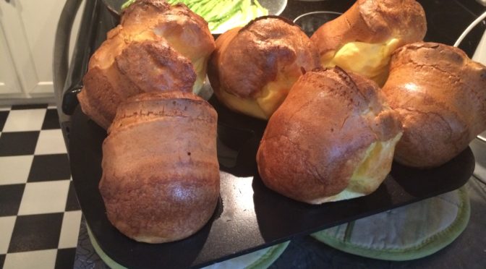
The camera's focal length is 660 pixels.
The longest visible dimension of the black tile at <36, 232> is 20 cm.
The z-distance from the camera to the black tile at <36, 232> is 239 cm.
End to end, the white tile at <44, 197> spans about 19 cm.
